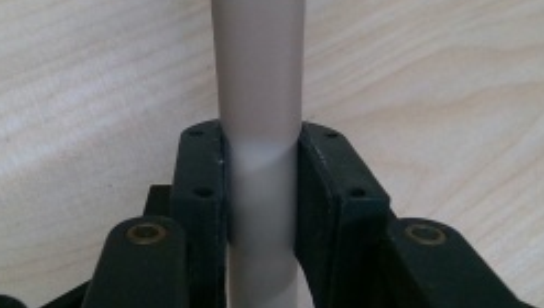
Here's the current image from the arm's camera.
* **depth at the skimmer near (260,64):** 8.6 centimeters
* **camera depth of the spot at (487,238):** 15.5 centimeters
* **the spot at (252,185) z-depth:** 9.7 centimeters
